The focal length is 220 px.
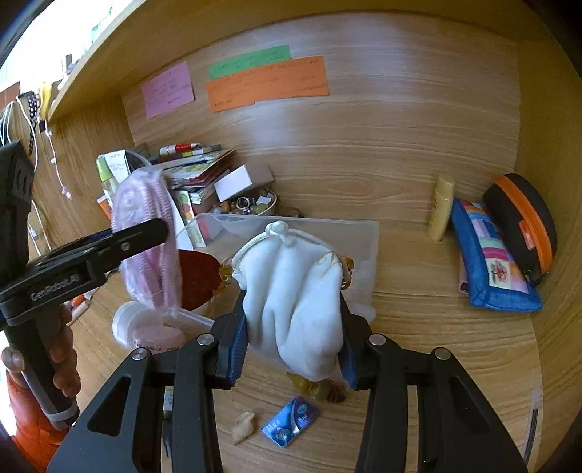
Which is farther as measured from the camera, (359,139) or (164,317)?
(359,139)

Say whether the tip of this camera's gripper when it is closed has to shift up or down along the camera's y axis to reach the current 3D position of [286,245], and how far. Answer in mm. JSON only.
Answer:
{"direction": "up", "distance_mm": 35}

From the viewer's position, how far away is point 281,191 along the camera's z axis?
0.400 meters

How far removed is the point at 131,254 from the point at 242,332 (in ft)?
0.303

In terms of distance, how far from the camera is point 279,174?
0.381m

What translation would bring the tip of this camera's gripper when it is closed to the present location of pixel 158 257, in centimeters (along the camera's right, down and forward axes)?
(-9.9, -2.5, 2.3)

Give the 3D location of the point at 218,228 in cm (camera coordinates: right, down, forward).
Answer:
(-11.2, -2.3, 35.3)

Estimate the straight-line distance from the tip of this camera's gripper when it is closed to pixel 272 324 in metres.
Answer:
0.043

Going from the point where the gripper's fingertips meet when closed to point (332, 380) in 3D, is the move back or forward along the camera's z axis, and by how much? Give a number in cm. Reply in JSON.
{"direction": "forward", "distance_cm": 4.9}

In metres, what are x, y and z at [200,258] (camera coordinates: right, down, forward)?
(-0.099, 0.018, 0.243)

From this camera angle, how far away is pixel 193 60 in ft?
0.905

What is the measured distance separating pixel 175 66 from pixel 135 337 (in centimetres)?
44.6

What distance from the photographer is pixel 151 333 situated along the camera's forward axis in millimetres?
188

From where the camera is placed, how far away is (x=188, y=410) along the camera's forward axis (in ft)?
0.141

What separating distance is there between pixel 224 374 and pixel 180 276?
0.128 metres

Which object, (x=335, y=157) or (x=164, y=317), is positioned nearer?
(x=164, y=317)

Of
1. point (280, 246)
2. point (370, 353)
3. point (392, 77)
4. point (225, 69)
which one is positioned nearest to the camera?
point (370, 353)

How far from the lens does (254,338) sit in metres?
0.091

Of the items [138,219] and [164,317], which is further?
[164,317]

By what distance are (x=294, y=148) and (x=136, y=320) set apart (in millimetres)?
332

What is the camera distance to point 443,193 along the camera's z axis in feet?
0.830

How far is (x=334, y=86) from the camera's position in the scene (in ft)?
0.853

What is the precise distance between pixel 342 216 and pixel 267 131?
0.195m

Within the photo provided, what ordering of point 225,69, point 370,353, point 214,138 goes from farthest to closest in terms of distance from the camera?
point 214,138 > point 225,69 > point 370,353

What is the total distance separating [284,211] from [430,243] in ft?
0.852

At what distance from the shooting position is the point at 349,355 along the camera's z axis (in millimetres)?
71

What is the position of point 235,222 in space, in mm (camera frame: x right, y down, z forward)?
(-74, -28, 318)
